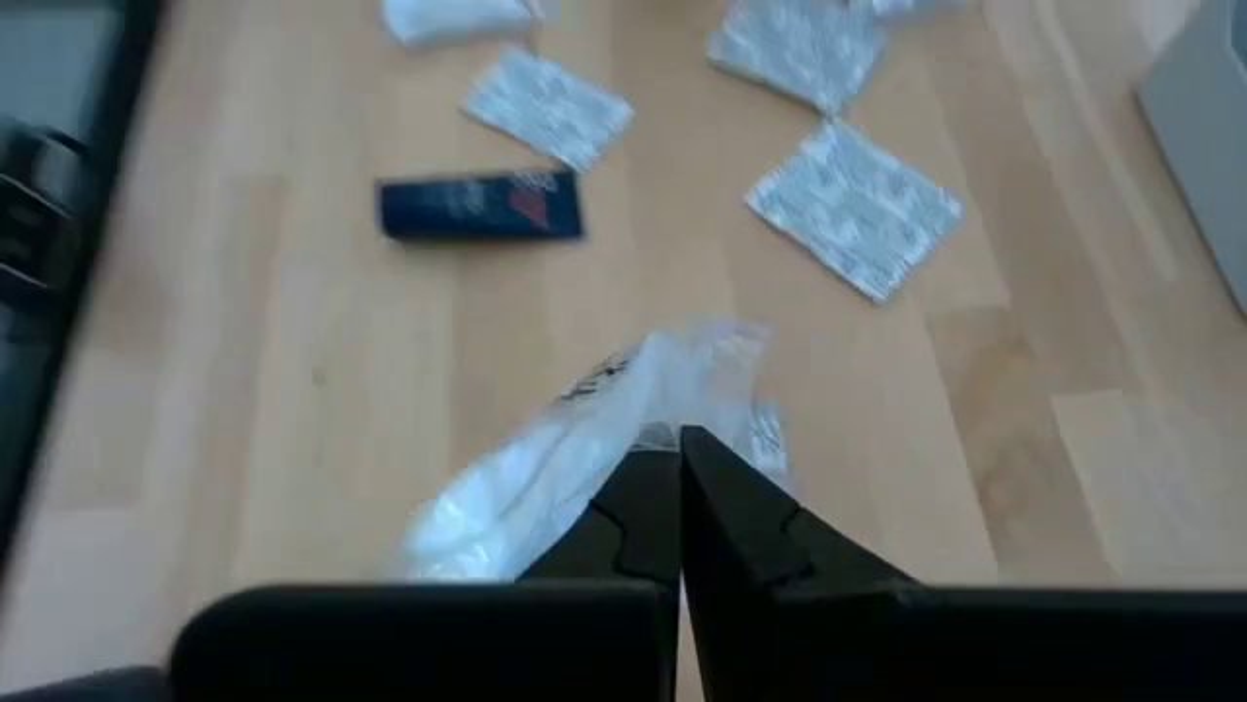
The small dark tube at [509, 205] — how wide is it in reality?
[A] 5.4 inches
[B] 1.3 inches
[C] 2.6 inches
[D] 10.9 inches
[B] 1.3 inches
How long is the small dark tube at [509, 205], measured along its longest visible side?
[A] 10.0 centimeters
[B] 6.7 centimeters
[A] 10.0 centimeters
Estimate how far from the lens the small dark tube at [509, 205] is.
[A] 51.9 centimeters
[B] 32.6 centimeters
[B] 32.6 centimeters
